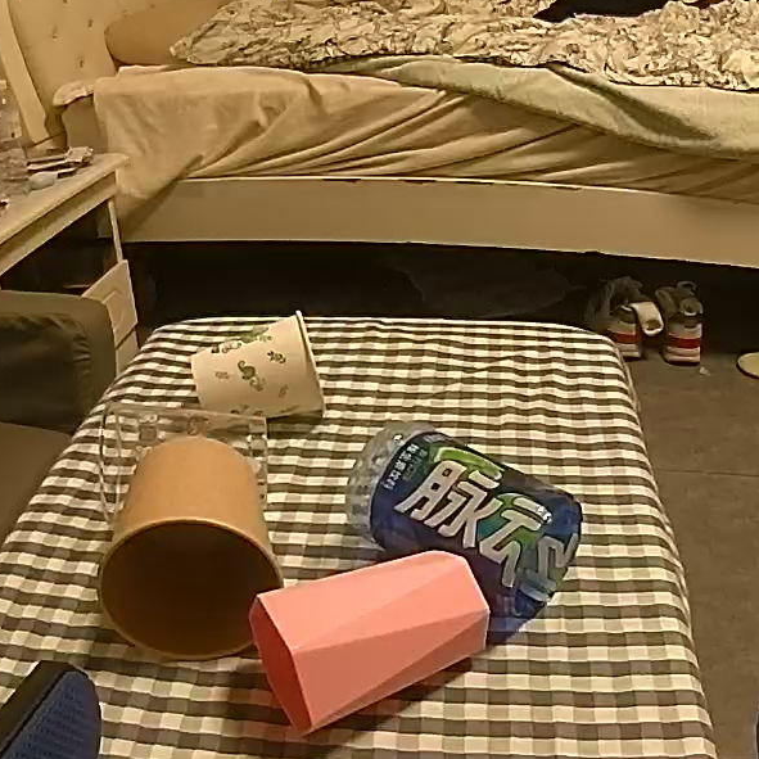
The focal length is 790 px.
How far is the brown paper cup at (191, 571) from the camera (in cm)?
40.8
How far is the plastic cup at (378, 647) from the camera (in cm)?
34.5
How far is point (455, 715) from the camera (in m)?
0.350
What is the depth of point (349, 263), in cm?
193.6
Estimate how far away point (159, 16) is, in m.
1.700
